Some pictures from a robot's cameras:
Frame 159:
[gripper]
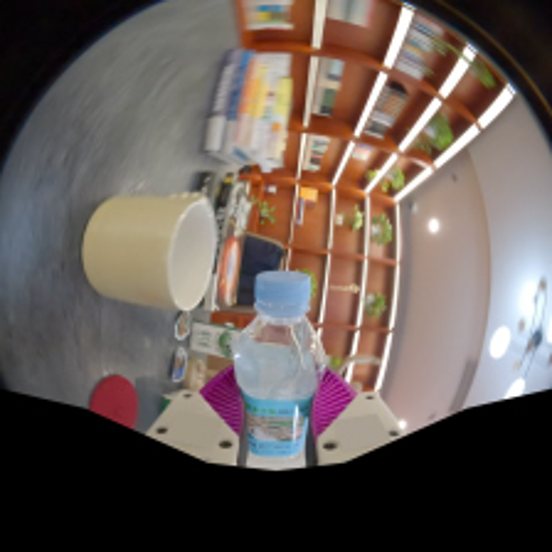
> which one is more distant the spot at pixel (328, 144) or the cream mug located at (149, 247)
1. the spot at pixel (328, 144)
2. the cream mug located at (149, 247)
1
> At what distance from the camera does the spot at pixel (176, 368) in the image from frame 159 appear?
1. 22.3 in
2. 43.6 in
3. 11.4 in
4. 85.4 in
3
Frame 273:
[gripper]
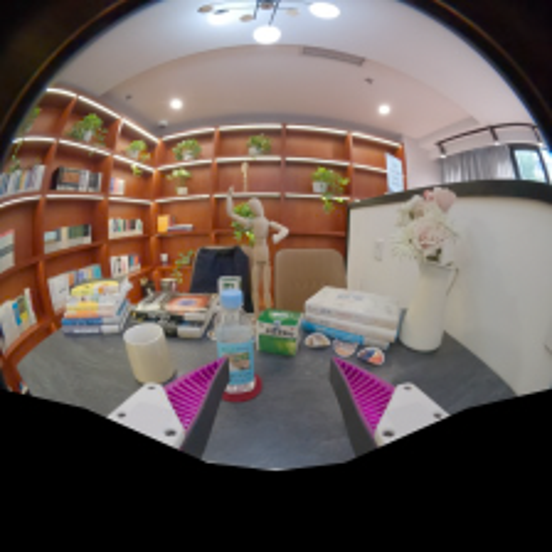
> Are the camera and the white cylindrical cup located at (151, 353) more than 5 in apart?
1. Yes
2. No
1
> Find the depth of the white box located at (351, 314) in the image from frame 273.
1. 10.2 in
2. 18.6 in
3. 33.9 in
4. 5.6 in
2
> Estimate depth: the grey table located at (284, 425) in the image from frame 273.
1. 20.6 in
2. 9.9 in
2
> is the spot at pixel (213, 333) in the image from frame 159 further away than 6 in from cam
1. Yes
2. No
1
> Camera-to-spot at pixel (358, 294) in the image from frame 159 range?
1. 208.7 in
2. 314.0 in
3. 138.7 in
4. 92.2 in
4
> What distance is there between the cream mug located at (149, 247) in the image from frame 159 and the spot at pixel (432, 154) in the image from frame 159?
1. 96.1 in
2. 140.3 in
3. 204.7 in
1
